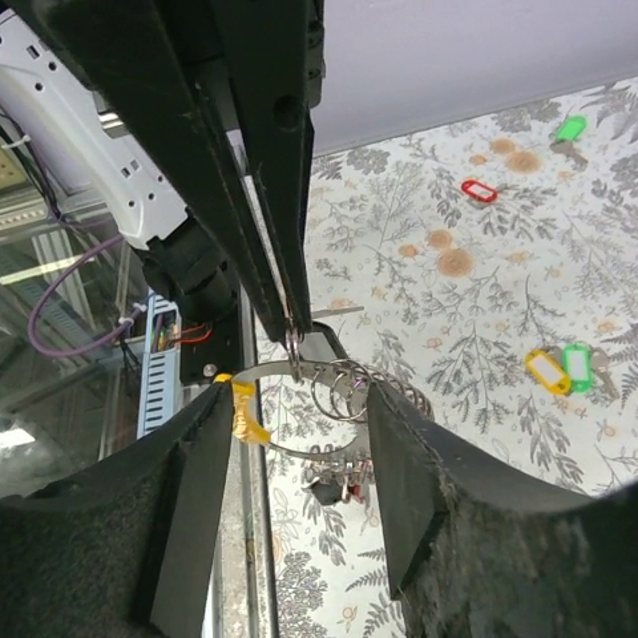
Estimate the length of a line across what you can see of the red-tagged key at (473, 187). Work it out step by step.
Actual span ≈ 4.5 cm
Edges: (462, 182), (494, 198)
Span in pixels = √((494 − 462)² + (198 − 182)²) = 36 px
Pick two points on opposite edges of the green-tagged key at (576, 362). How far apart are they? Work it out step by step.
Actual span ≈ 4.5 cm
Edges: (574, 345), (580, 391)
Span in pixels = √((580 − 574)² + (391 − 345)²) = 46 px
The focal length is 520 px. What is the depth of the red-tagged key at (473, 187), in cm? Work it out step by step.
Depth = focal length × actual span ÷ span in pixels = 520 × 4.5 ÷ 36 = 65.0 cm
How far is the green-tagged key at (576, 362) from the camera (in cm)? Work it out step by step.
Depth = focal length × actual span ÷ span in pixels = 520 × 4.5 ÷ 46 = 50.9 cm
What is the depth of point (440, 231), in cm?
60.8
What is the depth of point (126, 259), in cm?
70.9
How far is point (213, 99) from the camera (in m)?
0.126
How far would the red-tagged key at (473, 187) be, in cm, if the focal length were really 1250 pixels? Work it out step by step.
Depth = focal length × actual span ÷ span in pixels = 1250 × 4.5 ÷ 36 = 156.2 cm
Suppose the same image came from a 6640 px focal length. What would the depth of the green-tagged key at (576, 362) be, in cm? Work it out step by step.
Depth = focal length × actual span ÷ span in pixels = 6640 × 4.5 ÷ 46 = 649.6 cm
